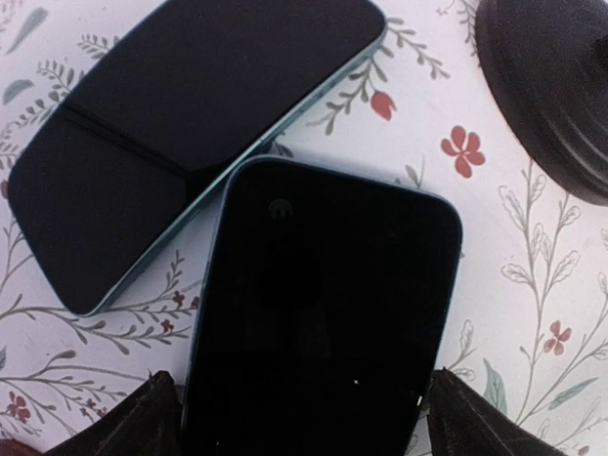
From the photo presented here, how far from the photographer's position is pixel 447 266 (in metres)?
0.09

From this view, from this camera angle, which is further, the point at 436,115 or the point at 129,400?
the point at 436,115

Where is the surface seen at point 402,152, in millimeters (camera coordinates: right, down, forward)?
(31, -24, 101)

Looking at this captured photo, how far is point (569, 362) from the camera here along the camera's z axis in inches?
3.71

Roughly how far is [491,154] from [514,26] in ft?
0.17

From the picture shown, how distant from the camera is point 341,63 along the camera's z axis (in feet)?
0.31

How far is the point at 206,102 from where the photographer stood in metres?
0.09

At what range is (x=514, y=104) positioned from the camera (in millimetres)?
94

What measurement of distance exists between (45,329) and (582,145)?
209 millimetres

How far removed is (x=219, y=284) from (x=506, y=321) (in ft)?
0.31

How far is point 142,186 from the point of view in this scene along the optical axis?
0.09m

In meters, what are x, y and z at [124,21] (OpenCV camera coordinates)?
(-0.075, -0.085, 0.106)

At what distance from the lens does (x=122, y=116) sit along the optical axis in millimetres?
95

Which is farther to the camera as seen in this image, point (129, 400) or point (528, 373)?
point (528, 373)

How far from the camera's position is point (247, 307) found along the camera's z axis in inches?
3.52

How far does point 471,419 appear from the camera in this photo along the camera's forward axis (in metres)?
0.06

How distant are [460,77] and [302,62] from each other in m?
0.06

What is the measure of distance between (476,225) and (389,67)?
2.38 inches

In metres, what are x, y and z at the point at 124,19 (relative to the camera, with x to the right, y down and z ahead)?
(-0.075, -0.087, 0.106)

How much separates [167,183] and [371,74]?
7.5 cm
